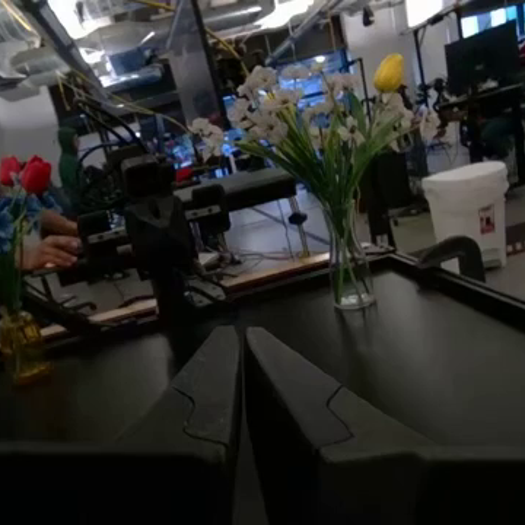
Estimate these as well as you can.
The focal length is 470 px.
> If you guide a person facing the camera toward the amber vase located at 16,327 by clock directions, with 12 straight ahead, is it closer to 9 o'clock or 3 o'clock?
Options: 9 o'clock | 3 o'clock
3 o'clock
> Would the horizontal pixel coordinate of the centre be larger than that of the white bin located at 464,191?
Options: yes | no
no
> Hooking the white bin located at 464,191 and towing it rightward across the picture would take it which way, toward the centre or away from the centre?
Options: toward the centre | away from the centre
away from the centre
> If a grasp were aimed at the exact centre of this view, on which side of the gripper would the amber vase be, right or left?
Options: right | left
left
